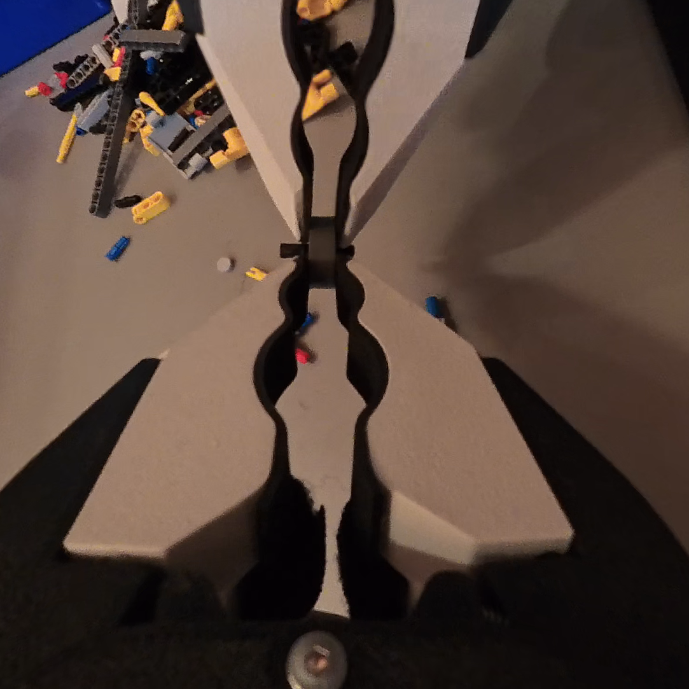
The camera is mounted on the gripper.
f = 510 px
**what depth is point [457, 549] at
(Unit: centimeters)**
6.7 cm

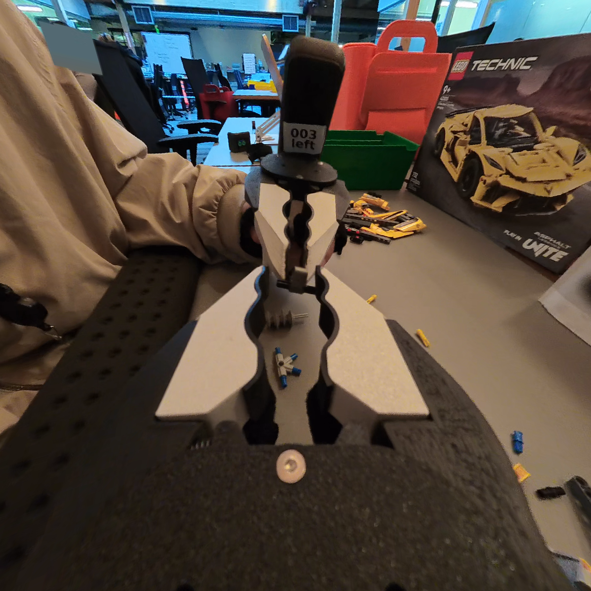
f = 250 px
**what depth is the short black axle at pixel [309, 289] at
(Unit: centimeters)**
14.7 cm

